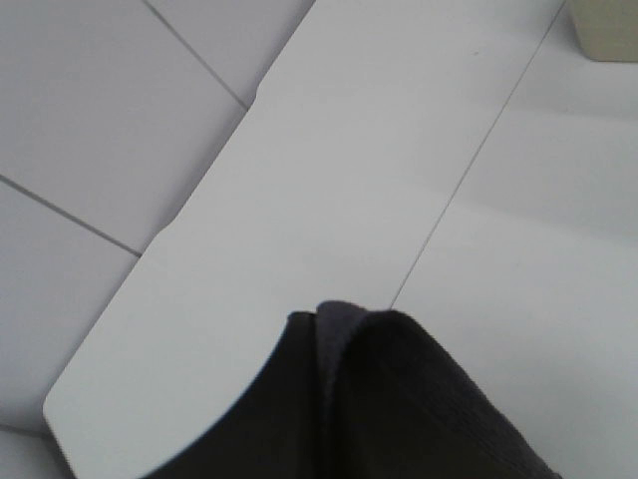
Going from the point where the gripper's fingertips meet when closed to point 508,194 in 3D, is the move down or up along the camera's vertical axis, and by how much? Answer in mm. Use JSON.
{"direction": "up", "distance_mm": 63}

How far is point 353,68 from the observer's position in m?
0.97

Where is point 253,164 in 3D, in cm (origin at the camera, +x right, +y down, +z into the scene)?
(-12.9, -10.9, 100.0)

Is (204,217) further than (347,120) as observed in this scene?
Yes

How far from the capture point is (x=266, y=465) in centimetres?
6.1

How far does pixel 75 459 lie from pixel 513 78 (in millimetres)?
963

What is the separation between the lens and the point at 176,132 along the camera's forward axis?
3.464 feet

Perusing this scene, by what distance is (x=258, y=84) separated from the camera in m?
1.17

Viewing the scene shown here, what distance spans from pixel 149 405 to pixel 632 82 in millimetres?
866

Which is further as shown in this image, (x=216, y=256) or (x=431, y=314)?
(x=216, y=256)

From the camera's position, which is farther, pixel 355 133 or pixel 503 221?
pixel 355 133

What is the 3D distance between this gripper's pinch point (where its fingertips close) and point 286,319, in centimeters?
65.3

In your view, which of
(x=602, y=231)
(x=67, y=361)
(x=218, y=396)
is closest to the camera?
(x=602, y=231)

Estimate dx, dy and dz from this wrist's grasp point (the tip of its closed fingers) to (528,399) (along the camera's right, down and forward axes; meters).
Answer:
(0.225, 0.162, 0.407)

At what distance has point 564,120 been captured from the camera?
0.67 meters

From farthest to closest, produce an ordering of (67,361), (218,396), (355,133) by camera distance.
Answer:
(67,361)
(355,133)
(218,396)

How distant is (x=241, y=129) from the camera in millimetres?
1085

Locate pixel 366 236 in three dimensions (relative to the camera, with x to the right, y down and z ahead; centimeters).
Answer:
(7.5, 2.8, 75.3)

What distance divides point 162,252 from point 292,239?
334 millimetres

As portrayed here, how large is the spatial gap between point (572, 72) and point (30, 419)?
115.7 cm

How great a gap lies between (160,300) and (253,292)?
0.23 m

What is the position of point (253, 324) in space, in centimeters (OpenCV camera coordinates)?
(-10.2, 17.2, 79.2)

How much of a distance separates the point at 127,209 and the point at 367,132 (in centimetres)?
52.7

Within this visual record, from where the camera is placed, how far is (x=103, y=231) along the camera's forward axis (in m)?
1.00

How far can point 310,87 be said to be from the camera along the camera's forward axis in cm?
101.7

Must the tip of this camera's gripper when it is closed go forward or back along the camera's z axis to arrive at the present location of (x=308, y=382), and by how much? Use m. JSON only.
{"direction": "back", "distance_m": 0.032}

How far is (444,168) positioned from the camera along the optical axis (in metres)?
0.73
